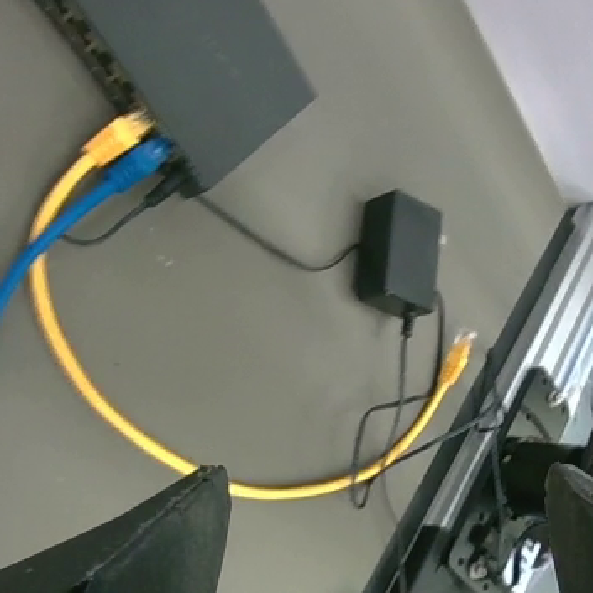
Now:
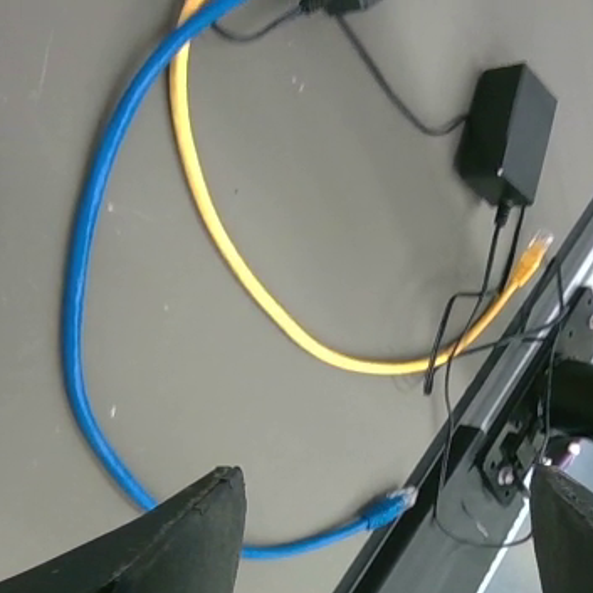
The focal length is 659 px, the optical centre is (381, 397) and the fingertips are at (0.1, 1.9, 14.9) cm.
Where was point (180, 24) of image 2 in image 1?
[30, 242]
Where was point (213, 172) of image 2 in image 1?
[86, 354]
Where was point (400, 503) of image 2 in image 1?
out of view
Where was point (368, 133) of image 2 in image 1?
[248, 285]
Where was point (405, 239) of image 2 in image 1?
[308, 369]
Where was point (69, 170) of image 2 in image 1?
out of view
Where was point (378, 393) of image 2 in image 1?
[308, 516]
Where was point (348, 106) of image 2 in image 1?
[221, 267]
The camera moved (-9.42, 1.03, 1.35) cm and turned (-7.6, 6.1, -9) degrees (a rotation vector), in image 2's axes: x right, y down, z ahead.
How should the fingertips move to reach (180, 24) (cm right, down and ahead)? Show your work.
Same point in image 1: (30, 242)
Lens distortion: small
With the camera's turn undone = (30, 242) rotated by (7.6, -6.1, 9) degrees = (-46, 66)
Disparity in x = -46 − 180 = -226 px
Pixels from centre = -46 − 381 = -427 px
Depth = (focal length × move right − pixels from centre × move ahead) / disparity = (659 × (-9.42) − (-427) × 1.35) / (-226) = (-6207.78 − (-576.45)) / (-226) = -5631.33 / (-226) = 24.9 cm
Right of the camera ≈ -7.7 cm
Down from the camera ≈ -14.3 cm
From the fingertips = (right, down, depth) − fingertips = (-7.7, -14.3, 24.9) − (0.1, 1.9, 14.9) = (-7.8, -16.2, 10.0) cm
Between the fingers? no
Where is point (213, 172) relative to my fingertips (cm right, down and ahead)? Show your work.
Same point in image 1: (86, 354)
Lens distortion: small
With the camera's turn undone = (86, 354) rotated by (7.6, -6.1, 9) degrees = (8, 205)
Disparity in x = 8 − 213 = -205 px
Pixels from centre = 8 − 381 = -373 px
Depth = (focal length × move right − pixels from centre × move ahead) / disparity = (659 × (-9.42) − (-373) × 1.35) / (-205) = (-6207.78 − (-503.55)) / (-205) = -5704.23 / (-205) = 27.8 cm
Right of the camera = (x − centre x) × depth / focal length = (213 − 381) × 27.8 / 659 = -7.1 cm
Down from the camera = (y − centre y) × depth / focal length = (172 − 397) × 27.8 / 659 = -9.5 cm
From the fingertips = (right, down, depth) − fingertips = (-7.1, -9.5, 27.8) − (0.1, 1.9, 14.9) = (-7.2, -11.4, 12.9) cm
Between the fingers? no
